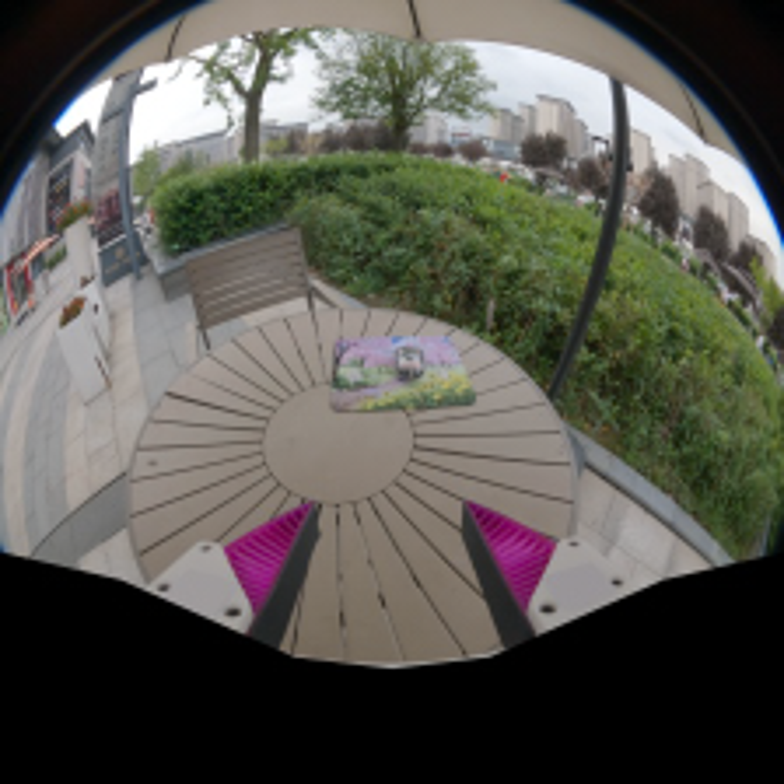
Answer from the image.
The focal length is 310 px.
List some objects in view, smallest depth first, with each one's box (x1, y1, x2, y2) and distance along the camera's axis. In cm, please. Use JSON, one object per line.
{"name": "colorful picture placemat", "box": [332, 336, 476, 413], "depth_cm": 60.6}
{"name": "brown wooden chair", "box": [186, 228, 315, 350], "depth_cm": 106.6}

